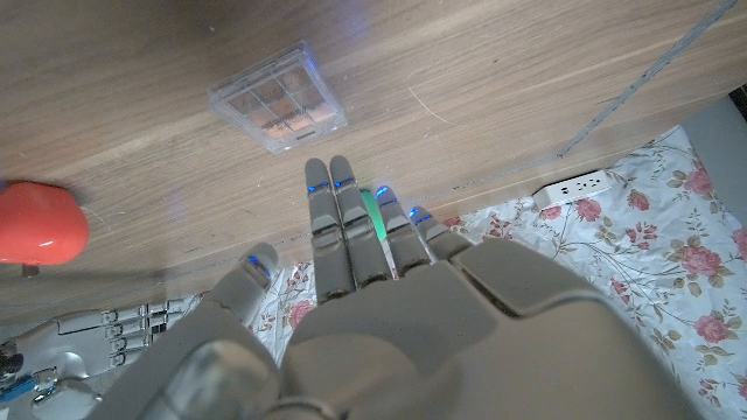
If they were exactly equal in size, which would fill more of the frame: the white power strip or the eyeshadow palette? The eyeshadow palette
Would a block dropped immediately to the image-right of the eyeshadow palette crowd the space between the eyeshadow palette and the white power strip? Yes
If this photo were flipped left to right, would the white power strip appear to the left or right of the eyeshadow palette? Left
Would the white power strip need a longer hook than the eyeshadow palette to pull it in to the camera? Yes
